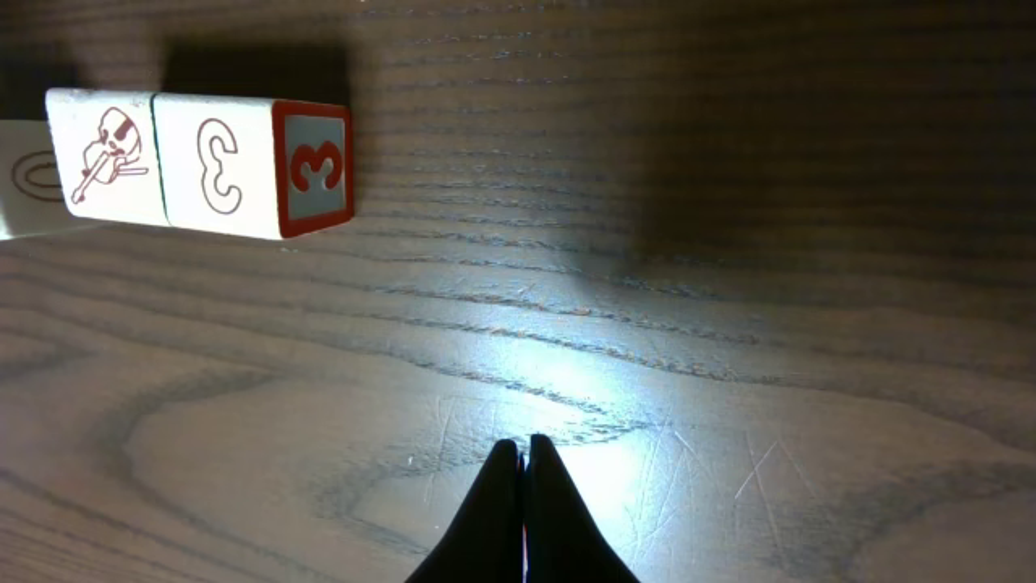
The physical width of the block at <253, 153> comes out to 0.028m.
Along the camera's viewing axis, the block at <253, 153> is 0.107m out.
